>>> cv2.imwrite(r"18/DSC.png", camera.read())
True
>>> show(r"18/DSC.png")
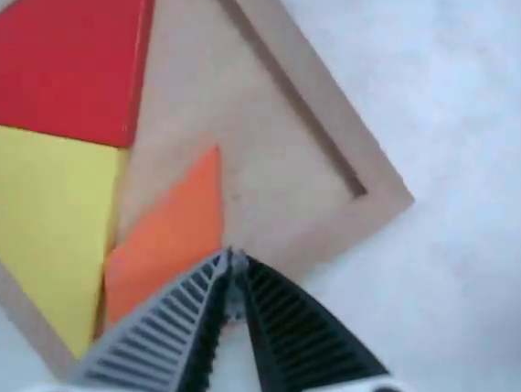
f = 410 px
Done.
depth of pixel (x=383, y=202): 5 inches
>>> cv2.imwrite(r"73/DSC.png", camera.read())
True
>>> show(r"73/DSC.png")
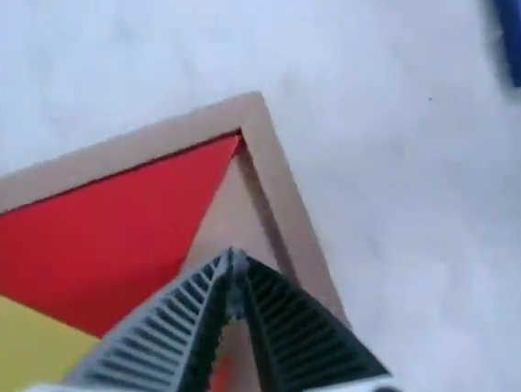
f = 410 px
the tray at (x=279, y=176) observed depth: 5 inches
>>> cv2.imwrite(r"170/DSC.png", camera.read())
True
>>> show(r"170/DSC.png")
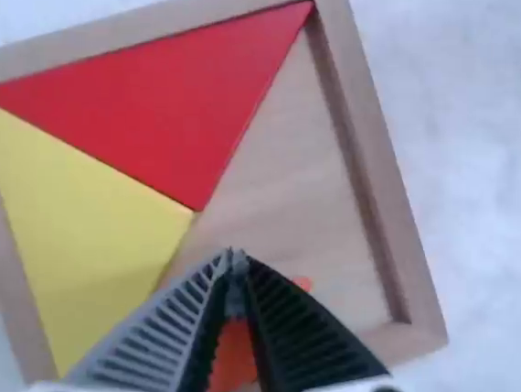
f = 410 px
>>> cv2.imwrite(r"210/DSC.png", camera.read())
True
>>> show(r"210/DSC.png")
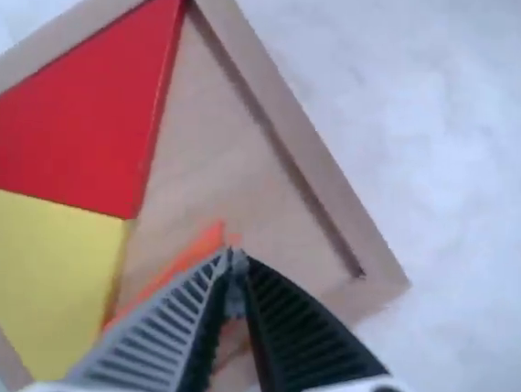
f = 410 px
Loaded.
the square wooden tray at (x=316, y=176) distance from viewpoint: 5 inches
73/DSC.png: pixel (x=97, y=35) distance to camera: 5 inches
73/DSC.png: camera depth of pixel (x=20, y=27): 5 inches
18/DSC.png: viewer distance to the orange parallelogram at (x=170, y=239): 5 inches
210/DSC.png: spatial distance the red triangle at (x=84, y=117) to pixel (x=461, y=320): 5 inches
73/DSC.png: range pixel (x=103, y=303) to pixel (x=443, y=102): 5 inches
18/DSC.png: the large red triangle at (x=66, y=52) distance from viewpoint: 4 inches
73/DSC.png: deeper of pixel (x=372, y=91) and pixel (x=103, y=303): pixel (x=372, y=91)
